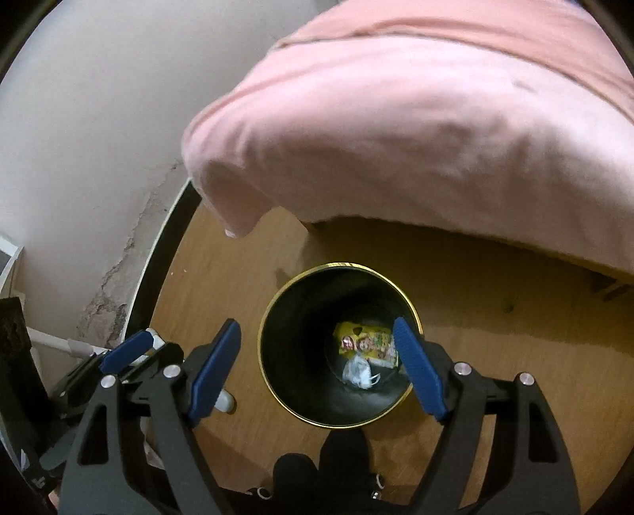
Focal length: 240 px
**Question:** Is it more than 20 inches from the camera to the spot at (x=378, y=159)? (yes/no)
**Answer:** no

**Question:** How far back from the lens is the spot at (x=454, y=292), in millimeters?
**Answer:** Looks like 495 millimeters.

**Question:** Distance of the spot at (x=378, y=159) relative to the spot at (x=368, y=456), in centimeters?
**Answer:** Just about 58.8 centimeters.

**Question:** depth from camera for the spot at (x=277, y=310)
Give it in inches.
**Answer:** That's 14.8 inches.

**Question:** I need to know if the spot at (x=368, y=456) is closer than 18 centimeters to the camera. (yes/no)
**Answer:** no

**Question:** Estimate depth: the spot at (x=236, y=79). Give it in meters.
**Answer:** The depth is 0.916 meters.

